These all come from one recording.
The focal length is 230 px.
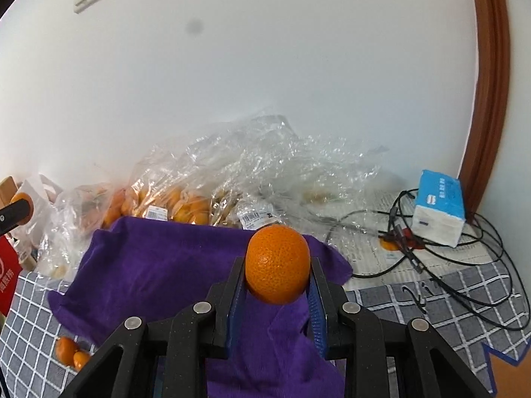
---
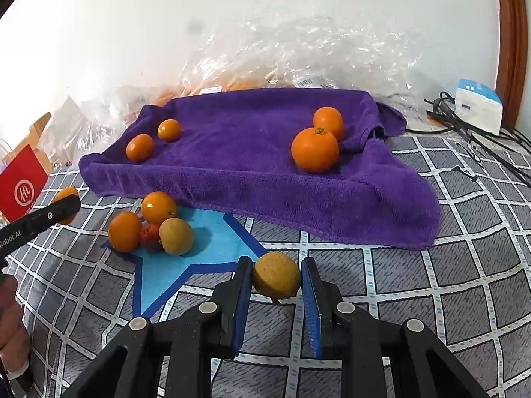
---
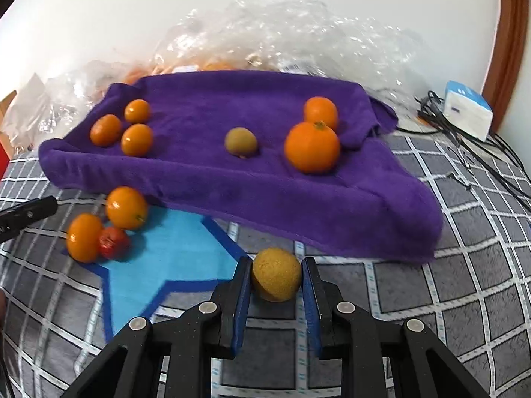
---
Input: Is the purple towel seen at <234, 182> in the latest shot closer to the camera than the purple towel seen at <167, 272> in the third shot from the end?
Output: yes
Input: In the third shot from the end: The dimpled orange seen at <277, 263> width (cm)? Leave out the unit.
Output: 2.9
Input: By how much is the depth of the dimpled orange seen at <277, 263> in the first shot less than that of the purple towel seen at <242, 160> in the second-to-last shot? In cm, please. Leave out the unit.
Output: 13.7
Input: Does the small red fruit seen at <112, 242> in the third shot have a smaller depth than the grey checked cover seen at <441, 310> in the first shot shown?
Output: yes
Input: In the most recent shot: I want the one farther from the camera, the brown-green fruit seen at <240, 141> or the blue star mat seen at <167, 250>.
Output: brown-green fruit
